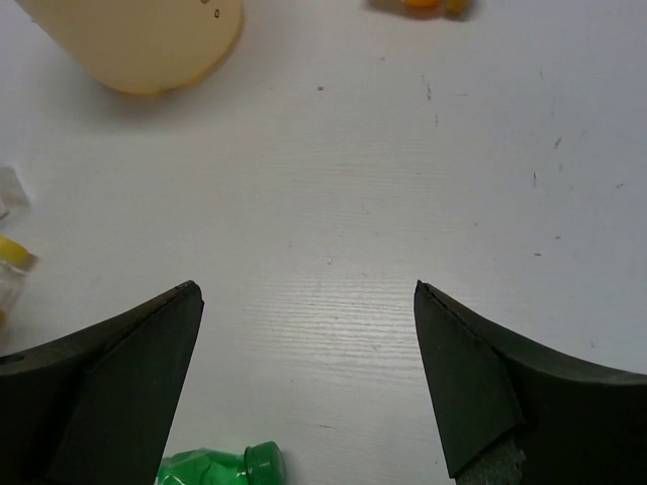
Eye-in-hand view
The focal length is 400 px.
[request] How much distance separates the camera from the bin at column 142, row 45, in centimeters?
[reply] about 39.5 centimeters
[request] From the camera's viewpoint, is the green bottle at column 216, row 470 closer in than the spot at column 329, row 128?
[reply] yes
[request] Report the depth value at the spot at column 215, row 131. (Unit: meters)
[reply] about 0.421 meters
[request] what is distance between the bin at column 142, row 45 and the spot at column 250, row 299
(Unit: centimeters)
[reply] about 28.1 centimeters
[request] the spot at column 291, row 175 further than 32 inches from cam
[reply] no
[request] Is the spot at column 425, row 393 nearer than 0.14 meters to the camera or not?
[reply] no
